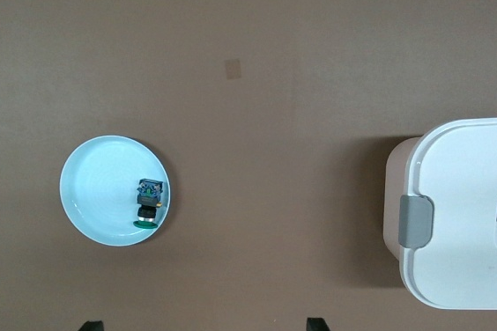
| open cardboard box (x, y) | Not visible. |
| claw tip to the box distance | 379 mm. |
